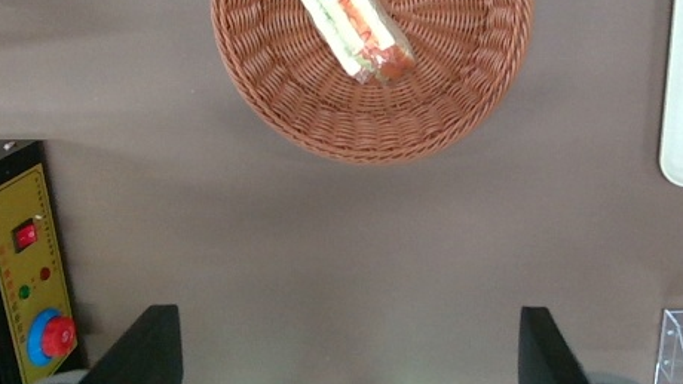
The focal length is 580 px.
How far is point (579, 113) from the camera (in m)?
0.604
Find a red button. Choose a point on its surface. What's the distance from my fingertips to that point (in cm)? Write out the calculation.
Where the fingertips would meet: pixel (354, 315), depth ≈ 16.3 cm
Red button: pixel (58, 338), depth ≈ 63.4 cm
Forward = object depth − fingertip depth = 63.4 − 16.3 = 47.1 cm
Right of the fingertips ≈ -36.3 cm
Down from the fingertips ≈ 17.8 cm
Distance = √(forward² + right² + down²) = √(47.1² + (-36.3)² + 17.8²) = 62.1 cm
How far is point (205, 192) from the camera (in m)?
0.636
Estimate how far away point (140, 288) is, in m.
0.672
